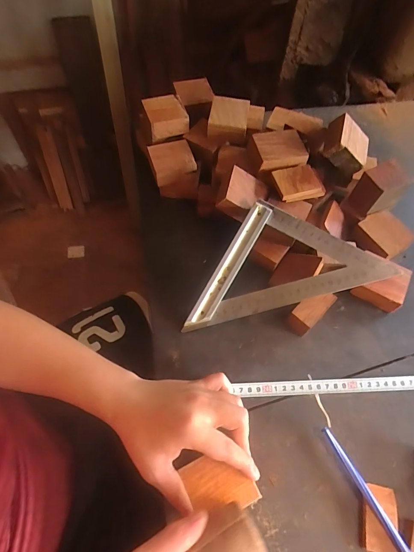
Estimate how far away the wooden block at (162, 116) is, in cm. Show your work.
Edges: (160, 96), (167, 139)
Actual size ≈ 6.5 cm
Size in pixels = √((167 - 160)² + (139 - 96)²) = 44 px
Focal length ≈ 330 px
Distance = focal length · actual size / size in pixels = 330 · 6.5 / 44 = 48.8 cm
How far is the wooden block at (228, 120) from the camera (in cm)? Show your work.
Edges: (228, 97), (222, 145)
Actual size ≈ 7.0 cm
Size in pixels = √((228 - 222)² + (145 - 97)²) = 48 px
Distance = focal length · actual size / size in pixels = 330 · 7.0 / 48 = 48.1 cm
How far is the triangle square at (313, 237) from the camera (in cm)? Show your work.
Edges: (183, 324), (400, 268)
Actual size ≈ 27.5 cm
Size in pixels = √((400 - 183)² + (324 - 268)²) = 224 px
Distance = focal length · actual size / size in pixels = 330 · 27.5 / 224 = 40.5 cm
